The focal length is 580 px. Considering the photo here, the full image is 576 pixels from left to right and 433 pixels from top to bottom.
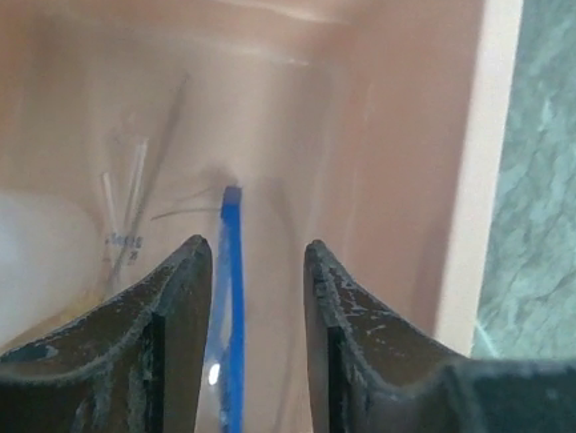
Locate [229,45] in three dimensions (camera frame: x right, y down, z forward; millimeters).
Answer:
(-29, -86, 283)

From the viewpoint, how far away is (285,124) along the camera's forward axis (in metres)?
0.288

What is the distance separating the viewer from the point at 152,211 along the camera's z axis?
0.906 feet

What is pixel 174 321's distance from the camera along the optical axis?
10.0cm

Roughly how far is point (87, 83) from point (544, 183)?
9.51 inches

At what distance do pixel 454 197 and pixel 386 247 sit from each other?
0.051 meters

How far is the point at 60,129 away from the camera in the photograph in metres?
0.277

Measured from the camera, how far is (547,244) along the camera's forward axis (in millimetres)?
305

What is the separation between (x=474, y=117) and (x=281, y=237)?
15.1 cm

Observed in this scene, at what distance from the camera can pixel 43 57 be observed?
0.908 feet

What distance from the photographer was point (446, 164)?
16.2cm

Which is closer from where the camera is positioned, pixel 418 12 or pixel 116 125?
pixel 418 12

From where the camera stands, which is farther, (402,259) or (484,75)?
(402,259)

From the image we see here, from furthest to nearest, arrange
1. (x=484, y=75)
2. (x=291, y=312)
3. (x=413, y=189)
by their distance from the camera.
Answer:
(x=291, y=312), (x=413, y=189), (x=484, y=75)

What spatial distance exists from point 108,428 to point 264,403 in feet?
0.761

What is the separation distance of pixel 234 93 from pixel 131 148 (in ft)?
0.190

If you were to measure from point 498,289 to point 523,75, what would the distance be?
11.5 centimetres

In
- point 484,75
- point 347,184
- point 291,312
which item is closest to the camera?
point 484,75

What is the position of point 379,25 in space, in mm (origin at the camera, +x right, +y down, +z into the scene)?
(37, -77, 228)

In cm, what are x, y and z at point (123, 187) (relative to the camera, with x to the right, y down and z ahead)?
(-8.0, -1.4, 27.6)

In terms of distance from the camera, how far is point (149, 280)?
0.112 m

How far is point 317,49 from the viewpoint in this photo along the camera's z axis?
0.278 meters
